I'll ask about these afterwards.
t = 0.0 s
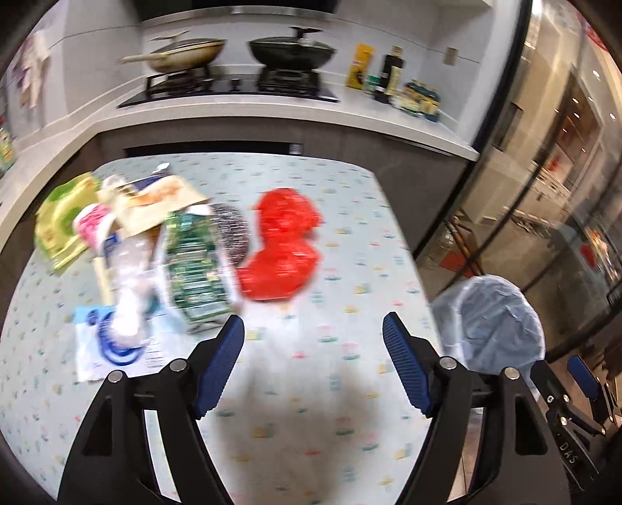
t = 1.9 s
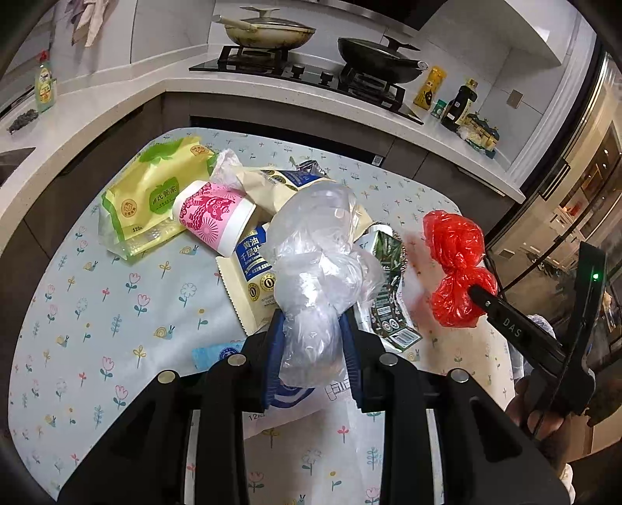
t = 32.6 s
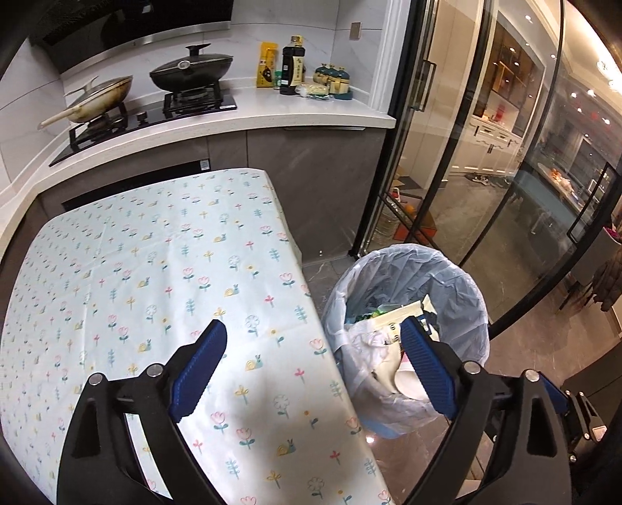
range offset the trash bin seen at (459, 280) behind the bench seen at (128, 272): 5.4 centimetres
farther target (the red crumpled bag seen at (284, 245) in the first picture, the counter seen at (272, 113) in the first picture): the counter
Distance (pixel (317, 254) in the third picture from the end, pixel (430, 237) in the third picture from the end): 98.4 centimetres
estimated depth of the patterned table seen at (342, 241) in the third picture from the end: 33.5 centimetres
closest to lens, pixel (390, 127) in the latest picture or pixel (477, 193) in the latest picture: pixel (477, 193) in the latest picture
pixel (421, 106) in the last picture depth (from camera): 70.3 centimetres
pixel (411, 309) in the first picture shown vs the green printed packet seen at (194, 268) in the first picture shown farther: pixel (411, 309) in the first picture shown
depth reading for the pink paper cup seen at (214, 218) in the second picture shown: 22.0 centimetres
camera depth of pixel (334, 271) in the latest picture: 126.9 centimetres
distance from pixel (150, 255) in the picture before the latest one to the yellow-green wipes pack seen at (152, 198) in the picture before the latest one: 6.4 centimetres
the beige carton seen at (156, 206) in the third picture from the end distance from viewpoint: 20.9 centimetres
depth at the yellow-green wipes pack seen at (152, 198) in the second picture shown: 21.2 centimetres
